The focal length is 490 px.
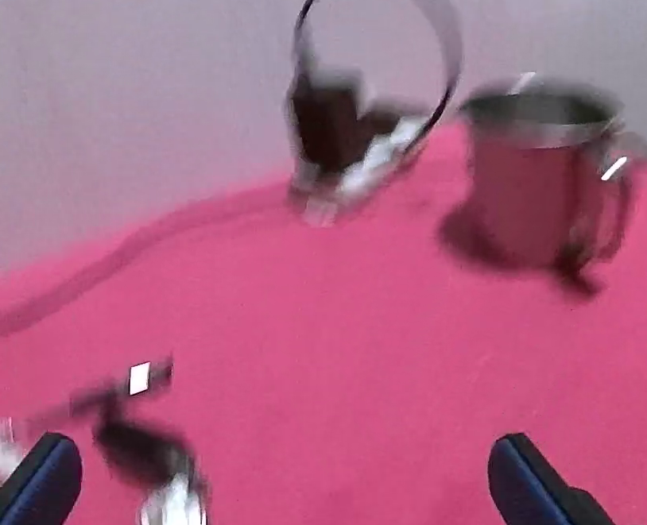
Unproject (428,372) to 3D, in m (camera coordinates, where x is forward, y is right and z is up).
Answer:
(0.227, 0.051, -0.052)

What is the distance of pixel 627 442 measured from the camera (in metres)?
0.17

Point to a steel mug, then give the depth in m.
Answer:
[543, 176], 0.233 m

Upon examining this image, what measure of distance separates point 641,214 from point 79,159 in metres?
0.45

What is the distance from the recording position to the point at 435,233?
12.66 inches

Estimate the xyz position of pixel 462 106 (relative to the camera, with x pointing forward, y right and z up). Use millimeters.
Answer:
(267, 82, 91)

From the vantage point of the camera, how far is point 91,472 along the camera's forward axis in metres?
0.21

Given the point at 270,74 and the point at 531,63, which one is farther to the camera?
the point at 531,63

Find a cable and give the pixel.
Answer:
[369,73]

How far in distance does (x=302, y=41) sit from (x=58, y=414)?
0.34 metres

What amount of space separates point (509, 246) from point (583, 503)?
0.698 ft

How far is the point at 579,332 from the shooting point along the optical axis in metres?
0.22

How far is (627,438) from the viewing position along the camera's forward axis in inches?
6.68

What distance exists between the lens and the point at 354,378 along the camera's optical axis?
23.4 centimetres

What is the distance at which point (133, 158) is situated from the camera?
1.301 ft

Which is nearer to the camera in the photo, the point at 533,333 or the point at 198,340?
the point at 533,333

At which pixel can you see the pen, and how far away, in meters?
(123, 391), 0.244 meters

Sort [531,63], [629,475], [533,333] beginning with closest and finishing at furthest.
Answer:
[629,475]
[533,333]
[531,63]

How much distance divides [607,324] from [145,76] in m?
0.38

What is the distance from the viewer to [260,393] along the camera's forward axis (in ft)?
0.78
